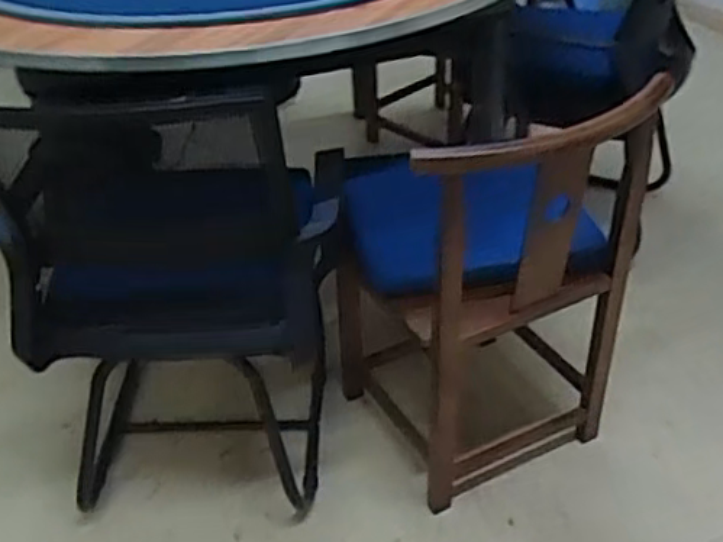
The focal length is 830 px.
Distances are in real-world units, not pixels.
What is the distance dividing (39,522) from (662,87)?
4.130 ft

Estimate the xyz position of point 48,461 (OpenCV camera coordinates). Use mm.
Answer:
(-607, 370, 1581)

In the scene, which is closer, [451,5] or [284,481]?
[451,5]

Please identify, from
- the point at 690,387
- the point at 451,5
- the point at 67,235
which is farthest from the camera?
the point at 690,387

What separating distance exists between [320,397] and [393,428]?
0.515ft

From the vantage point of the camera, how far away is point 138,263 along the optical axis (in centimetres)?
123.1

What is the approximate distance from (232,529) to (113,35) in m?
0.865

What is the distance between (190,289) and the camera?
1.246 m

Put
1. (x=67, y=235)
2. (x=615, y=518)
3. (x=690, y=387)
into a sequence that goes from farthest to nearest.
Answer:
(x=690, y=387), (x=615, y=518), (x=67, y=235)

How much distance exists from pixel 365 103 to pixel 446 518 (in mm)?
1396

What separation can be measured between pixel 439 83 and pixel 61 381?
1.335 m

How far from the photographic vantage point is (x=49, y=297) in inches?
48.56

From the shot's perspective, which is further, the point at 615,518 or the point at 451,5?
the point at 615,518

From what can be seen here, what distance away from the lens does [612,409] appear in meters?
1.685

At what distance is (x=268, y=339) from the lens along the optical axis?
4.177 feet

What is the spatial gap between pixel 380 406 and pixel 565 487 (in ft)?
1.267

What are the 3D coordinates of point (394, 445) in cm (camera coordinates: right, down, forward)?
(6.5, 34.1, 162.9)

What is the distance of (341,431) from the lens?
1.638 metres

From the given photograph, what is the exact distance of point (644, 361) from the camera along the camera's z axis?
1.879 meters

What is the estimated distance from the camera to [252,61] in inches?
49.00

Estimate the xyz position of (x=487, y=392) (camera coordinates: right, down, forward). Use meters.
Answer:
(0.248, 0.238, 1.653)

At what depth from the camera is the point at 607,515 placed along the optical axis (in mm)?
1493
